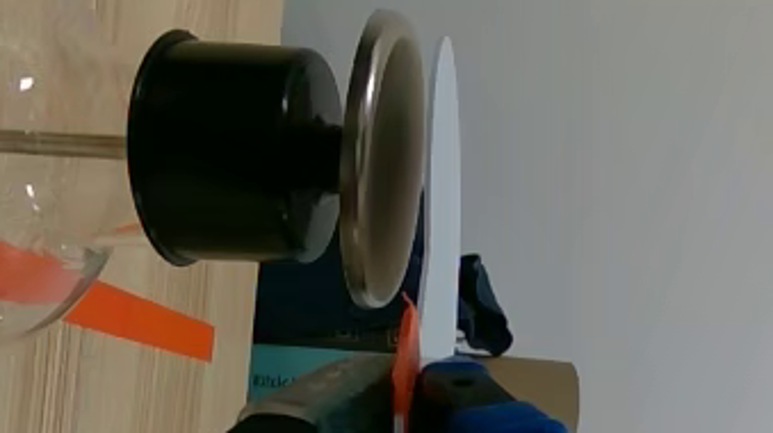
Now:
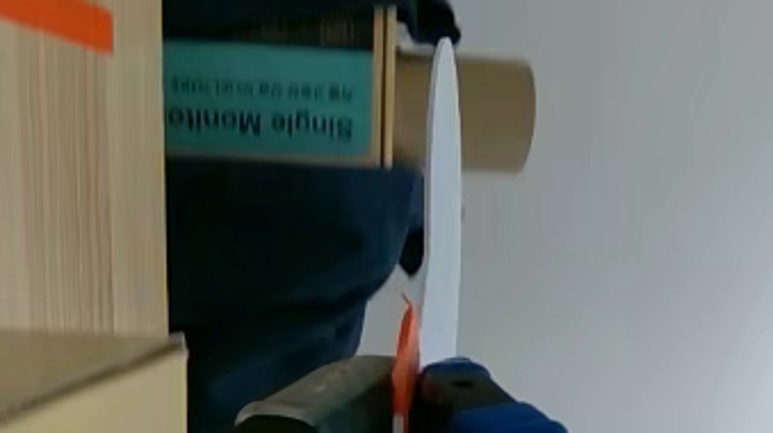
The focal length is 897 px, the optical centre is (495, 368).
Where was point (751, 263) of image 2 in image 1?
out of view
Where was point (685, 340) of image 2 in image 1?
out of view
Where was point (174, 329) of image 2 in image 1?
out of view
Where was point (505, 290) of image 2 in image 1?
out of view
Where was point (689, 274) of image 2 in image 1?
out of view
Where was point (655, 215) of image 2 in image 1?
out of view
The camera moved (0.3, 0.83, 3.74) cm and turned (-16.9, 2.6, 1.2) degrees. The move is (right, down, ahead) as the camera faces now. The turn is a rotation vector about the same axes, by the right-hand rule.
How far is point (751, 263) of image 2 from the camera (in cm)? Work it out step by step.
Match in image 1: out of view, so can't triangulate
Depth by eye ≈ 134.0 cm
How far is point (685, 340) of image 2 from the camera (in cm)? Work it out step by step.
Match in image 1: out of view, so can't triangulate
Depth by eye ≈ 151.0 cm
